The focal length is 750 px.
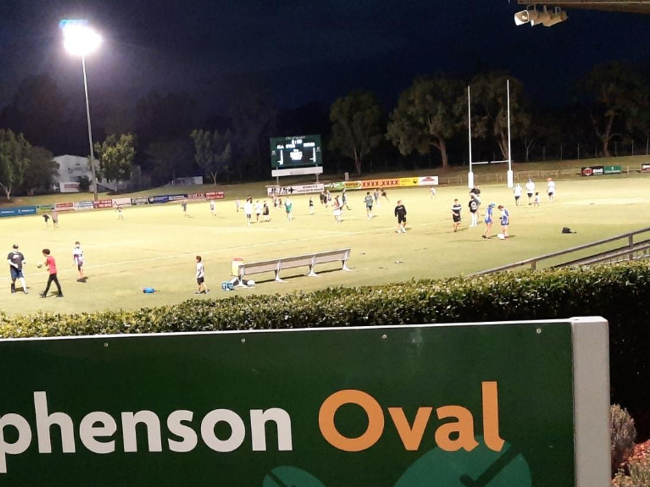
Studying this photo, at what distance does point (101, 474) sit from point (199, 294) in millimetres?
18747

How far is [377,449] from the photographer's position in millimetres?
2522

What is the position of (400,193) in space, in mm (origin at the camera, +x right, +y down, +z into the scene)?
(7453, -5001, 75561)

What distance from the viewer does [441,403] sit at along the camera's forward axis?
98.4 inches

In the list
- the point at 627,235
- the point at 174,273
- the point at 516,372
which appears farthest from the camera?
the point at 174,273

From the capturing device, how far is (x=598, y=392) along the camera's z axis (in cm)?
249

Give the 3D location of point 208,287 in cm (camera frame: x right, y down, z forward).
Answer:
(-353, 134, 2248)

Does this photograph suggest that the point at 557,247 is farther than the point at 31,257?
No

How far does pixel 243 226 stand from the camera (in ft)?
147

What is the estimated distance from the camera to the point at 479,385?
2.50 m

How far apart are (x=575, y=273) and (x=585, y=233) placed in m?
23.2

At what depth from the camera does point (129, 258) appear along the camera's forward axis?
3028 centimetres

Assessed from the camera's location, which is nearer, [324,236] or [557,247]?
[557,247]

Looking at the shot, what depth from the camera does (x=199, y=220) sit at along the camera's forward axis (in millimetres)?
51693

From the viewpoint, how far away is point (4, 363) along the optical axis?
99.8 inches

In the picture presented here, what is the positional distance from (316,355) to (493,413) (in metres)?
0.61

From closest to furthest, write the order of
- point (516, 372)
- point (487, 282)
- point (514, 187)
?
point (516, 372) < point (487, 282) < point (514, 187)

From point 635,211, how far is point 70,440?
129 feet

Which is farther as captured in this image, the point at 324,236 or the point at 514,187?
the point at 514,187

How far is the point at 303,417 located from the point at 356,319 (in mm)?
4533

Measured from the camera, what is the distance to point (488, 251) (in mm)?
26712

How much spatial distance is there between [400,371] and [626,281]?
21.4 feet

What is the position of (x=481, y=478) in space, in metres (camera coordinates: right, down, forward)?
(0.51, 0.77, 2.51)
